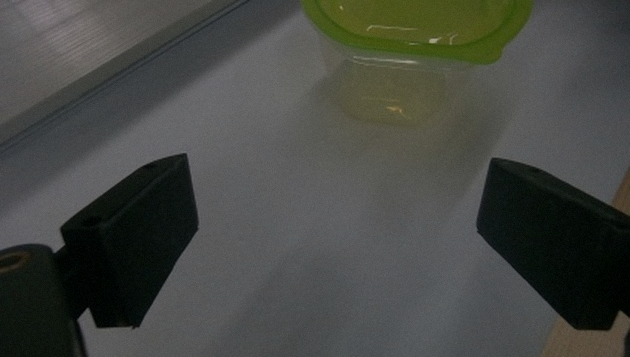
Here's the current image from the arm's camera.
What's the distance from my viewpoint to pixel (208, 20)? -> Close to 238 millimetres.
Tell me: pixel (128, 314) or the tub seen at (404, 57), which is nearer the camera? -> Looks like pixel (128, 314).
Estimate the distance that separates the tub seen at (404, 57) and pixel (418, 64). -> About 6 millimetres apart.
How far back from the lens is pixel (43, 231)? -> Roughly 156 millimetres from the viewpoint.
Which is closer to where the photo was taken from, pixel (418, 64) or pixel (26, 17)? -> Going with pixel (418, 64).
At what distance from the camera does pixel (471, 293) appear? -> I'd estimate 135 millimetres.
